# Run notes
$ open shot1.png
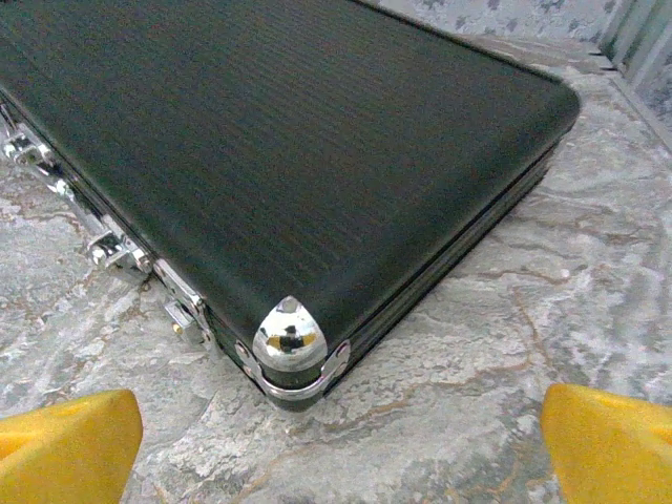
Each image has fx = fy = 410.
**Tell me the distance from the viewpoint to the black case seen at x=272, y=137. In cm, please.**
Approximately 16.3 centimeters

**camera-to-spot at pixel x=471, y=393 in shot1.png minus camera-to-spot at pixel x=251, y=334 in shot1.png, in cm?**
Approximately 5.5 centimeters

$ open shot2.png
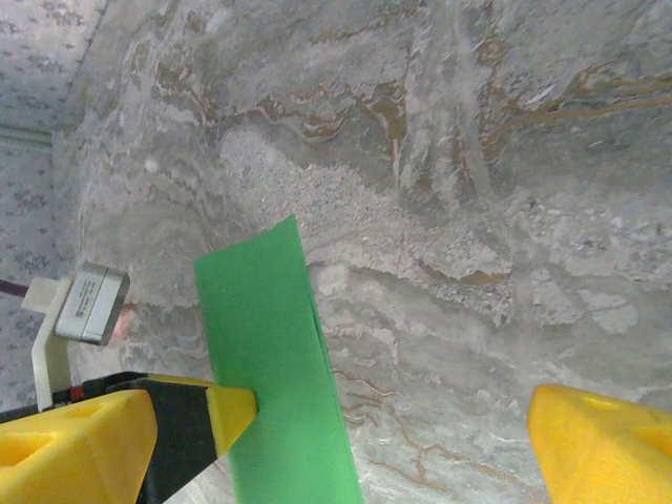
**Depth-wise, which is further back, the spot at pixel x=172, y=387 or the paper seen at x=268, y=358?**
The paper seen at x=268, y=358

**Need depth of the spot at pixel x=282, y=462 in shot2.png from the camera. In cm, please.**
Approximately 24.0 centimeters

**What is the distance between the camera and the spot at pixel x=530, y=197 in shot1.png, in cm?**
Approximately 24.5 centimeters

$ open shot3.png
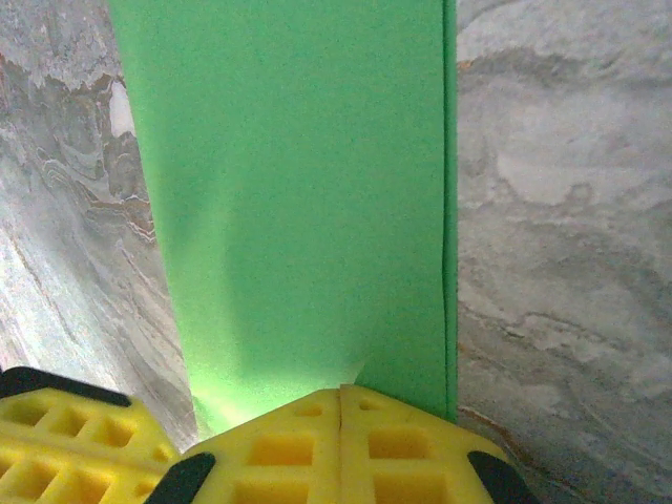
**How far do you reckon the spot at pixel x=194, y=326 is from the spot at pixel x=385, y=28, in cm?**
Approximately 10.5 centimeters

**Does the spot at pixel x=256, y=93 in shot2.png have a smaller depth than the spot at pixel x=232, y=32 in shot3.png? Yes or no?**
No

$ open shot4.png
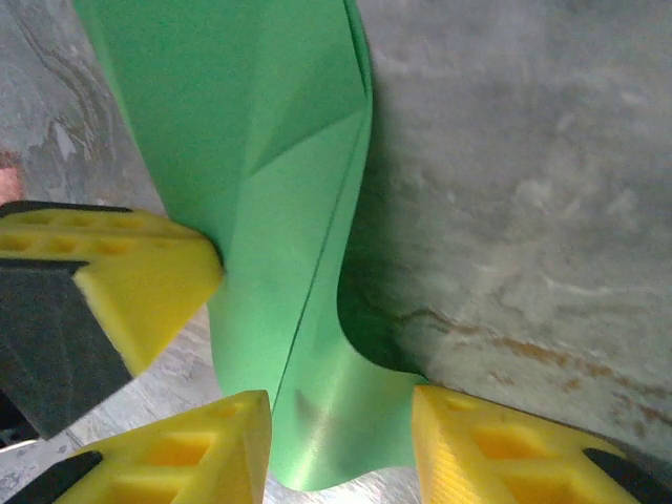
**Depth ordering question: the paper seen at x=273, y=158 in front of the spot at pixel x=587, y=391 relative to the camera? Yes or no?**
No

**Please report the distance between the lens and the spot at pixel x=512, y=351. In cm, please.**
Approximately 7.4 centimeters

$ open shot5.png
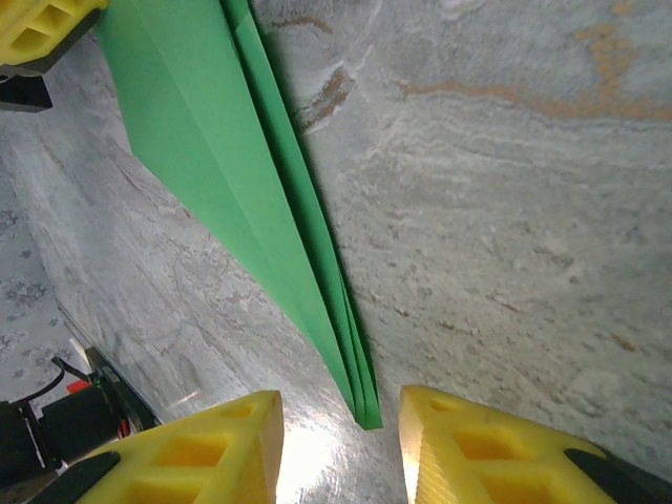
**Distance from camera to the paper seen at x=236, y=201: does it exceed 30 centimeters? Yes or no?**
No

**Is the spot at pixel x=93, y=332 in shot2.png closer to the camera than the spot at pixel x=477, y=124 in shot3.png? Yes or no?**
No

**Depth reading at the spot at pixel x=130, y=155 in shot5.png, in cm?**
Approximately 17.7 centimeters

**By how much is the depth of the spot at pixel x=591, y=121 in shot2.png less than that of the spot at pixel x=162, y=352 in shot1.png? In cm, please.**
4.7 centimeters

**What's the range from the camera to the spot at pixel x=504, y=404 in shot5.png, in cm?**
Approximately 7.5 centimeters

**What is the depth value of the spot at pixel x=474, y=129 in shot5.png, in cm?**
Approximately 6.2 centimeters

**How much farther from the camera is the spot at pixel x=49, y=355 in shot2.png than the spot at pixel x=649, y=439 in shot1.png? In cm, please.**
14.2 centimeters

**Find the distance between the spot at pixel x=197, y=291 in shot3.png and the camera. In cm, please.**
Approximately 12.6 centimeters

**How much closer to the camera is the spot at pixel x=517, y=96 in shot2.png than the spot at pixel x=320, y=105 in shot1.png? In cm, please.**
2.9 centimeters

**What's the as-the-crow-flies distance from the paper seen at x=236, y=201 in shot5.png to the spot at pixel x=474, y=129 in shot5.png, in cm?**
Approximately 7.4 centimeters

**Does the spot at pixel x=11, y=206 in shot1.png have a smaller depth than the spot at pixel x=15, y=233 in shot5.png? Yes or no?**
Yes

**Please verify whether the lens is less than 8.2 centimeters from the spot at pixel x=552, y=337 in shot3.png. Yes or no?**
Yes

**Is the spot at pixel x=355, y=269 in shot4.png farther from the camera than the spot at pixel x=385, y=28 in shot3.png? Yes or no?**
Yes

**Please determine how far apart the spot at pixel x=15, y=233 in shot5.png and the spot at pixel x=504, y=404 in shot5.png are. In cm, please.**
Approximately 71.8 centimeters

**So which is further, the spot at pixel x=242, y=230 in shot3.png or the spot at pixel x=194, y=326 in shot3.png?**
The spot at pixel x=194, y=326 in shot3.png

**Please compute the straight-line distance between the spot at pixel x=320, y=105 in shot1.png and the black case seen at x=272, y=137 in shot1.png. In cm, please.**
Approximately 3.0 centimeters

